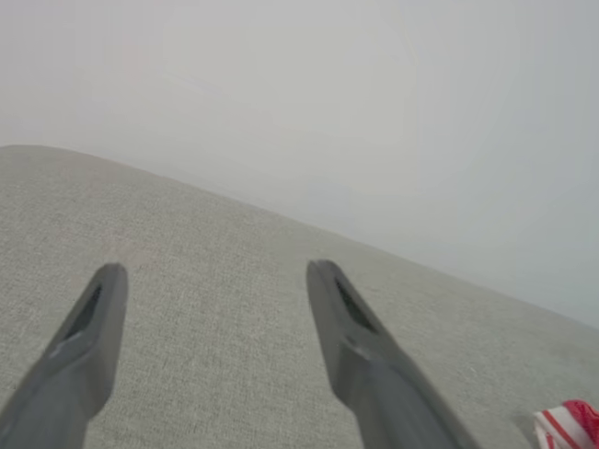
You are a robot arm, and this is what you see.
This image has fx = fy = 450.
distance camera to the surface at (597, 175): 0.659 m.
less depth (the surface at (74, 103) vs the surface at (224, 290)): The surface at (224, 290).
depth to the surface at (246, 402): 0.254 m.
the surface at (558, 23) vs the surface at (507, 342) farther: The surface at (558, 23).
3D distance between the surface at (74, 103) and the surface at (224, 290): 0.423 m.
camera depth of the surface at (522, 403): 0.340 m.
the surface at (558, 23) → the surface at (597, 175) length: 0.217 m.
